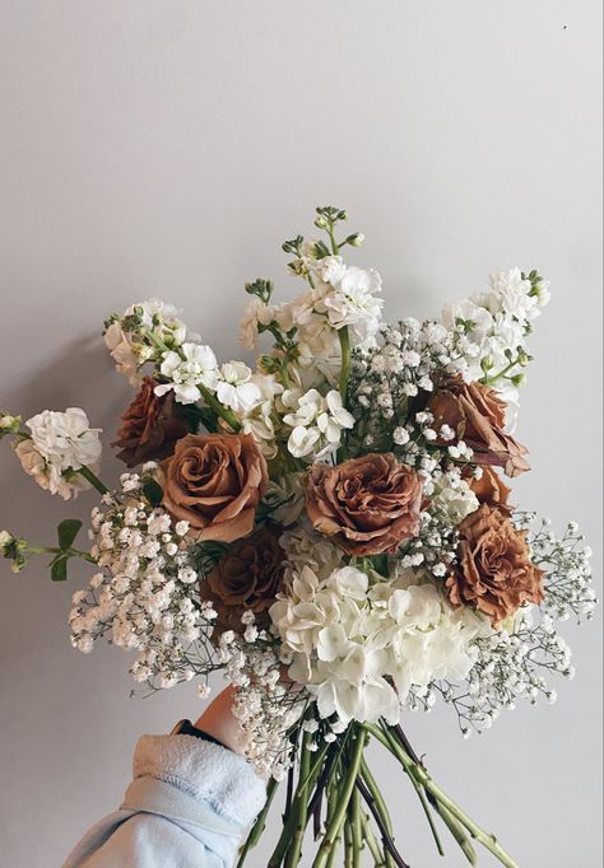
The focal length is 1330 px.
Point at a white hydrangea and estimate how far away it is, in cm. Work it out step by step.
Location: (370, 640)
Opposite edges: (278, 633), (472, 648)
Size in pixels = √((472 - 278)² + (648 - 633)²) = 195 px
Real size ≈ 15.4 cm
Depth = focal length × real size / size in pixels = 1330 × 15.4 / 195 = 105.0 cm
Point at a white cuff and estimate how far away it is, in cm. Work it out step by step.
Location: (203, 774)
Opposite edges: (138, 743), (263, 803)
Size in pixels = √((263 - 138)² + (803 - 743)²) = 139 px
Real size ≈ 11.6 cm
Depth = focal length × real size / size in pixels = 1330 × 11.6 / 139 = 111.0 cm
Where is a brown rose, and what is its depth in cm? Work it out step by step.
Location: (493, 567)
Opposite edges: (481, 507), (505, 617)
Size in pixels = √((505 - 481)² + (617 - 507)²) = 113 px
Real size ≈ 9.0 cm
Depth = focal length × real size / size in pixels = 1330 × 9.0 / 113 = 105.9 cm
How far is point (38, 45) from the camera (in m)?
1.206
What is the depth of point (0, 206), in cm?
122.0
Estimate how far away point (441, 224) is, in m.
1.319
